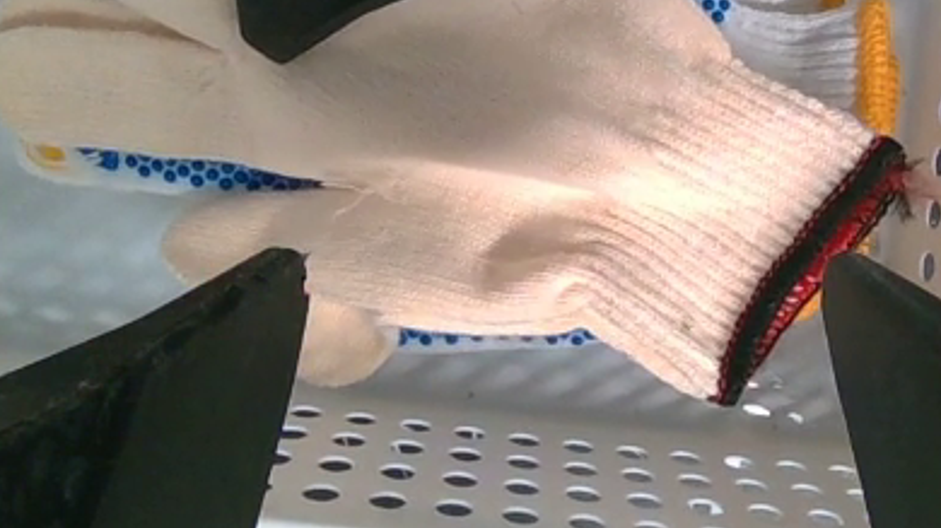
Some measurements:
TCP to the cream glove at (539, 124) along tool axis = 6.8 centimetres
